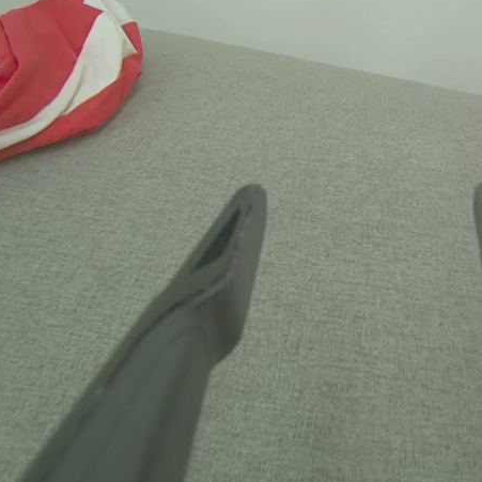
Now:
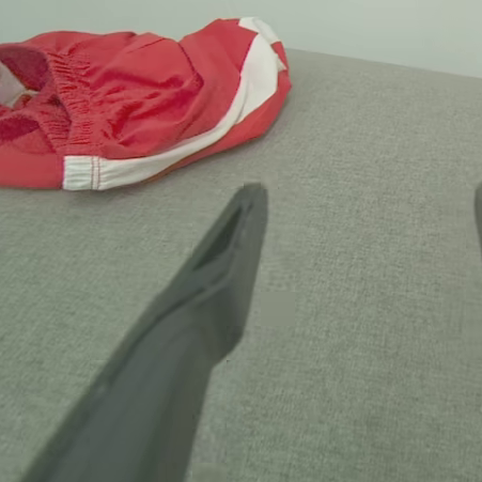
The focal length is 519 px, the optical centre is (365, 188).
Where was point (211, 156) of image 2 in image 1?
[28, 152]
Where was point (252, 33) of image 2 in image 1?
[97, 11]
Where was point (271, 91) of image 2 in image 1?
[113, 78]
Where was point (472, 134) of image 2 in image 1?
[341, 130]
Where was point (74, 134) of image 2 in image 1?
out of view
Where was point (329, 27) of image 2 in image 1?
[212, 10]
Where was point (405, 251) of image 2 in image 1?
hidden
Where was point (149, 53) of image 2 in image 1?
out of view
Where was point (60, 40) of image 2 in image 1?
out of view
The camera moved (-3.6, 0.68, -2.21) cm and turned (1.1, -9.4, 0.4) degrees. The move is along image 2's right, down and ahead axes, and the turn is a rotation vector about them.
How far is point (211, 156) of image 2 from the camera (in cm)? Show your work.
In image 1: (28, 152)
Lens distortion: too large to triangulate
Depth by eye ≈ 32.3 cm
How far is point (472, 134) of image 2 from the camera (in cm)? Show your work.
In image 1: (341, 130)
Lens distortion: small
With the camera's turn undone = (341, 130) rotated by (-1.1, 9.4, -0.4) degrees = (426, 140)
Shift in x = 426 - 472 = -46 px
Pixels from centre = 426 - 365 = 61 px
Depth = (focal length · move right - pixels from centre · move ahead) / shift = (519 · (-3.6) - 61 · (-2.21)) / (-46) = (-1868.4 - (-134.81)) / (-46) = -1733.59 / (-46) = 37.7 cm
